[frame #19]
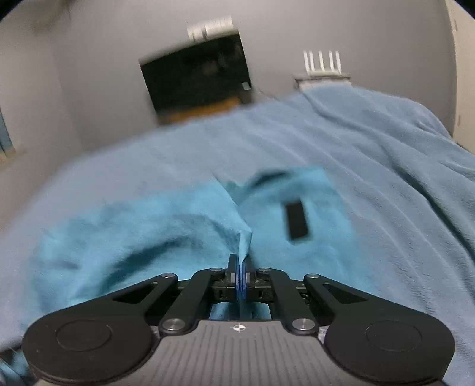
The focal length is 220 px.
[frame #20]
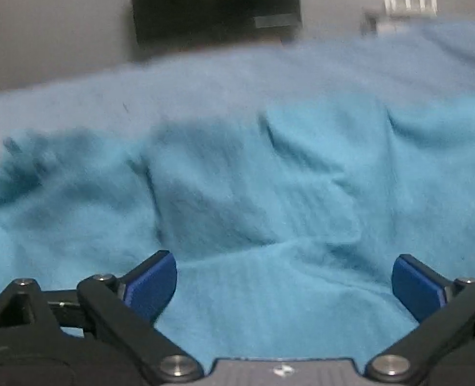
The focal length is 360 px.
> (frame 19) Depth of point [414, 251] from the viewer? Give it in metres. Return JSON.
{"estimate_m": 0.20}
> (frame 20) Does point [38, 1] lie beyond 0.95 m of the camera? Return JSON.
{"estimate": true}
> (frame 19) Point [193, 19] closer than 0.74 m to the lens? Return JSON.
{"estimate": false}
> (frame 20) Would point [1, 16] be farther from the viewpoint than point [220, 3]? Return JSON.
{"estimate": true}
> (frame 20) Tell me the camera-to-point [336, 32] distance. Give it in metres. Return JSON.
{"estimate_m": 1.70}
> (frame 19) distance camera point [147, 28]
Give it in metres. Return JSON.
{"estimate_m": 1.37}
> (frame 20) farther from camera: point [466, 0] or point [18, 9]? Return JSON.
{"estimate": "point [18, 9]"}
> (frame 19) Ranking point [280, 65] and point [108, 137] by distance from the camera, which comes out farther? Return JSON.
{"estimate": "point [108, 137]"}
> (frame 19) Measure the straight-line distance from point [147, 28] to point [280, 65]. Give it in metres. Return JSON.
{"estimate_m": 1.26}
